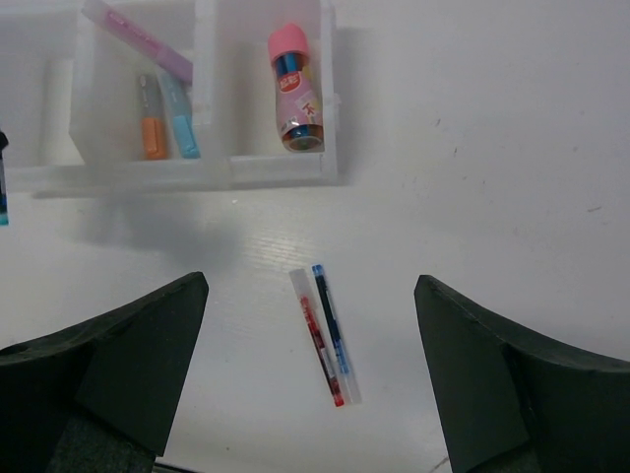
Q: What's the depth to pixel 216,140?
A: 35.6cm.
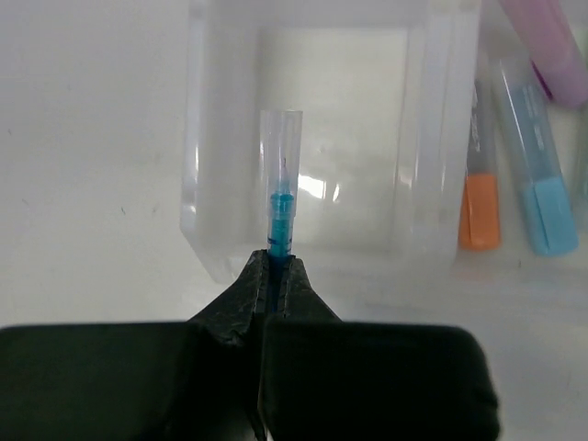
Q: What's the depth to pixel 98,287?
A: 28.1cm.
